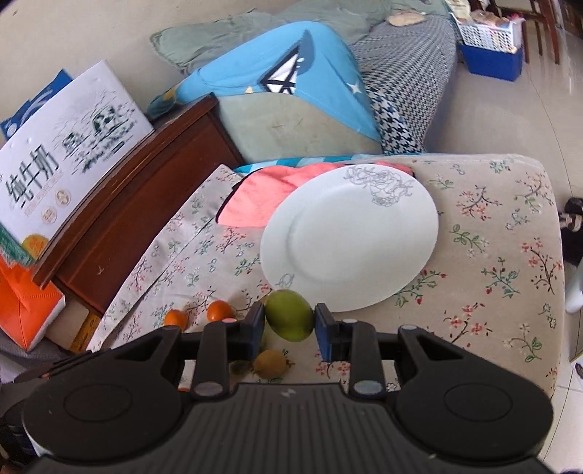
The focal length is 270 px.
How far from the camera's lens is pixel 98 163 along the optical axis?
39.2cm

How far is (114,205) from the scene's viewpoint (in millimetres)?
389

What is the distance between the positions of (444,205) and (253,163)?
435mm

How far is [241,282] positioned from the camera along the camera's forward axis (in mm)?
326

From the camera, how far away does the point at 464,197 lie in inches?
10.33

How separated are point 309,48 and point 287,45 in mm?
37

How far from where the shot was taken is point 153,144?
1.352 ft

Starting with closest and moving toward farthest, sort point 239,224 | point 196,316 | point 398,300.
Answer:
point 398,300 → point 196,316 → point 239,224

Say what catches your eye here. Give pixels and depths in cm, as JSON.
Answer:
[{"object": "plate", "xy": [364, 263], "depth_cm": 26.1}, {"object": "green fruit", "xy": [290, 319], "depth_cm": 13.3}]

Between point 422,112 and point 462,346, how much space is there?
644 mm

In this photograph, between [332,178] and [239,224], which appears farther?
[239,224]

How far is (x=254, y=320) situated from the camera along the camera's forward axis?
0.110 m

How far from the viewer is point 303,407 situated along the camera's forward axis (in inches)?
2.00

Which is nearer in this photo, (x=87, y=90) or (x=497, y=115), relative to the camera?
(x=87, y=90)

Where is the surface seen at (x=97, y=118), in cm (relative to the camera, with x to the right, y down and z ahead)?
(-35.1, -23.4, 36.9)

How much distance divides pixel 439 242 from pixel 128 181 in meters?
0.459

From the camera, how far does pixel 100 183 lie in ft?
1.310

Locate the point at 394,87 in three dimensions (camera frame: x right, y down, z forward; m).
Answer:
(0.231, -0.341, 0.481)
